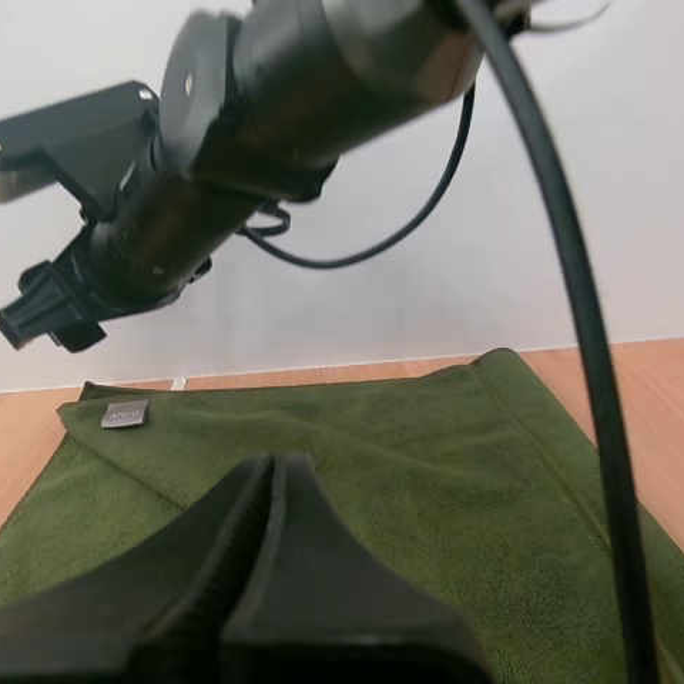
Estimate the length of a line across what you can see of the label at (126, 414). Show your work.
Real span ≈ 3.3 cm
Edges: (103, 417), (146, 412)
Apparent span = √((146 - 103)² + (417 - 412)²) = 43 px
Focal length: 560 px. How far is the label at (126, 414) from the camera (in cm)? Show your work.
Distance from the camera = focal length × real span / apparent span = 560 × 3.3 / 43 = 43.0 cm
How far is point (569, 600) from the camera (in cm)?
26.4
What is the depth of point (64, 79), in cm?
39.1
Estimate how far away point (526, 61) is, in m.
0.394
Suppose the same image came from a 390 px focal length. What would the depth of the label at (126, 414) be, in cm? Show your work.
Distance from the camera = focal length × real span / apparent span = 390 × 3.3 / 43 = 29.9 cm
